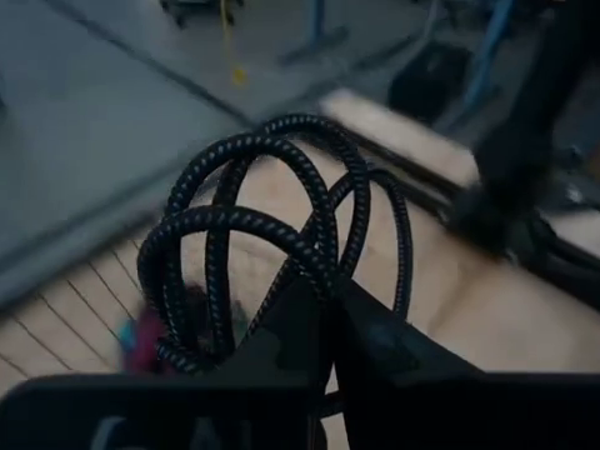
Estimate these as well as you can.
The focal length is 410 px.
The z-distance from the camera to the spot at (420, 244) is 23.5 inches.
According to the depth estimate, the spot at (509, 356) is 19.0 inches from the camera.
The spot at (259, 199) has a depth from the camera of 25.7 inches.
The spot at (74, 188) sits 73.7 inches from the camera.
